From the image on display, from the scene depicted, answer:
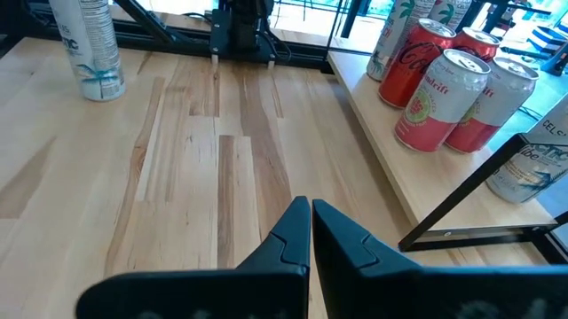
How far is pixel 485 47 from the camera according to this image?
0.403m

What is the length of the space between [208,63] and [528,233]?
56.6cm

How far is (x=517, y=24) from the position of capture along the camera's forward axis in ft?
11.086

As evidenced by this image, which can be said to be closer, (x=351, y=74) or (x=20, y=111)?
(x=20, y=111)

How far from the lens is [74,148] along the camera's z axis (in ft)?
1.104

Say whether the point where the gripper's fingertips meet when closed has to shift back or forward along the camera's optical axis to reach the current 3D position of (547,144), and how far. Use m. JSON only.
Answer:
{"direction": "forward", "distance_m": 0.095}

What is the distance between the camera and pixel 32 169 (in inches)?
12.05

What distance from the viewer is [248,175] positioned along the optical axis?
0.364 meters

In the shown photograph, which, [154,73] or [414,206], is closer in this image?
[414,206]

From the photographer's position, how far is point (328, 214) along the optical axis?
87 mm

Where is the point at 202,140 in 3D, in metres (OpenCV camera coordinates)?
(-0.118, -0.027, 0.390)

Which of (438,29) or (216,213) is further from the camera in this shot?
(438,29)

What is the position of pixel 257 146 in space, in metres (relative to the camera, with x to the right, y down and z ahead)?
(-0.045, -0.019, 0.404)

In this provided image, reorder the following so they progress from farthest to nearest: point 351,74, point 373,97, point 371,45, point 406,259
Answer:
point 371,45, point 351,74, point 373,97, point 406,259

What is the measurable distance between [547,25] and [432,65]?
444.4 cm

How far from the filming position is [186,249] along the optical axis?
281mm

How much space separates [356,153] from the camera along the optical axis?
1.433 feet

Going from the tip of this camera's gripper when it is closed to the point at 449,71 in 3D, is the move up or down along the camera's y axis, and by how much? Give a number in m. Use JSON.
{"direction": "up", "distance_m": 0.117}

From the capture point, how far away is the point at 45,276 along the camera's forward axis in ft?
0.787

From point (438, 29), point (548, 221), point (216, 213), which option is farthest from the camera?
point (438, 29)

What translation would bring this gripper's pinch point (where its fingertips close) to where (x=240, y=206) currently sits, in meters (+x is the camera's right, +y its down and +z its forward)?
(-0.066, 0.035, 0.219)

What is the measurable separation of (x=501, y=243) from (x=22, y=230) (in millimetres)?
533

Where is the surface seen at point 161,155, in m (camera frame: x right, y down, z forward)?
(-0.159, -0.006, 0.357)

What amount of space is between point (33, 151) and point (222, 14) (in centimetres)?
46.8

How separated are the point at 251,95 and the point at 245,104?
30 millimetres

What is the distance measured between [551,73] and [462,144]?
14.377 ft

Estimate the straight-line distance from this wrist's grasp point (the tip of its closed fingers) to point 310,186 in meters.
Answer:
0.263
